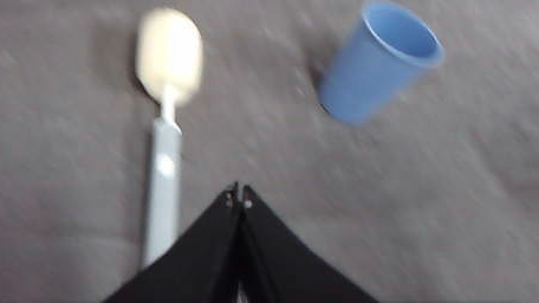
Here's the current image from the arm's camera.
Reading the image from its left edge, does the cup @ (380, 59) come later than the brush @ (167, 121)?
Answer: Yes
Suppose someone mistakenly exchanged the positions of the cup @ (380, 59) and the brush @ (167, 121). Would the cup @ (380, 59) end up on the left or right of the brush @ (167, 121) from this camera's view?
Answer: Left
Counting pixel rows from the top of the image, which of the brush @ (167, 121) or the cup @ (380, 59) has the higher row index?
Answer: The brush
